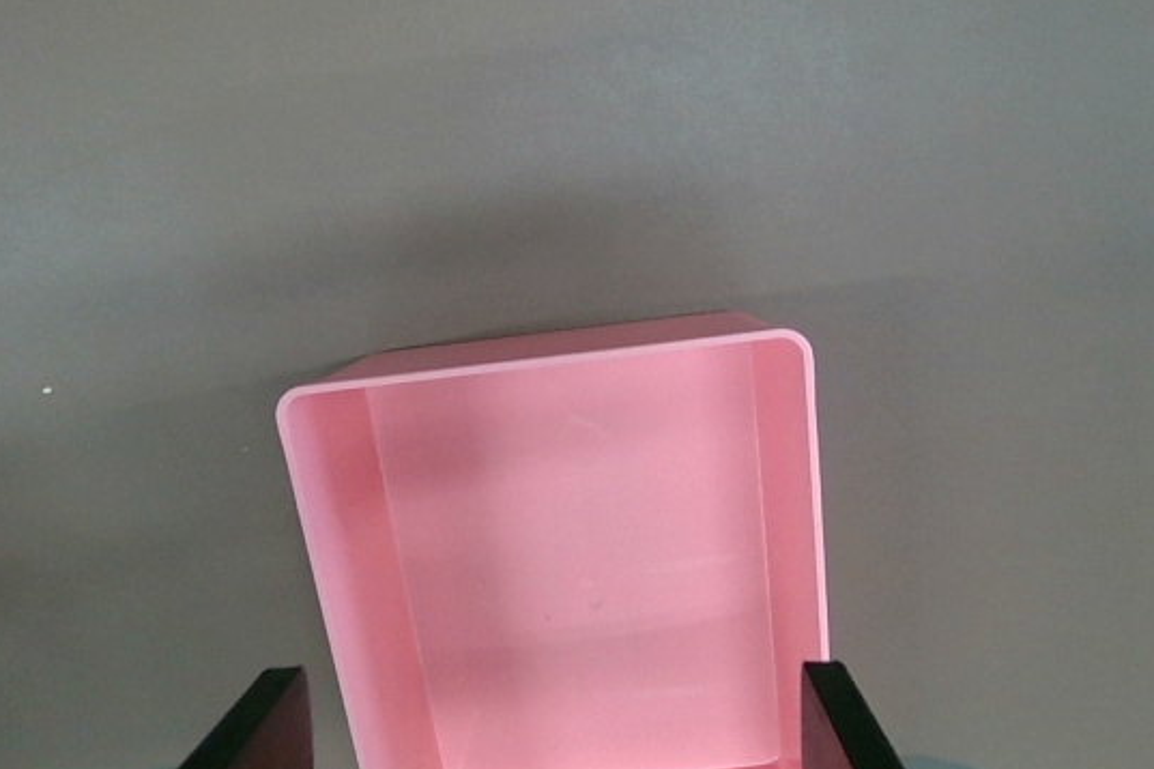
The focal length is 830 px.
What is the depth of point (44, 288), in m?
0.452
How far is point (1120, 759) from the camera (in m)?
0.542
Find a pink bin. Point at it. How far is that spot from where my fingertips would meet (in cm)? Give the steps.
Where the fingertips would meet: at (556, 677), depth ≈ 16.4 cm
Pink bin: at (789, 501), depth ≈ 42.7 cm
Ahead = object depth - fingertip depth = 42.7 - 16.4 = 26.3 cm
Right of the fingertips ≈ 10.2 cm
Down from the fingertips ≈ 0.5 cm
Distance = √(ahead² + right² + down²) = √(26.3² + 10.2² + 0.5²) = 28.2 cm
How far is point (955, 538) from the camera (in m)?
0.499
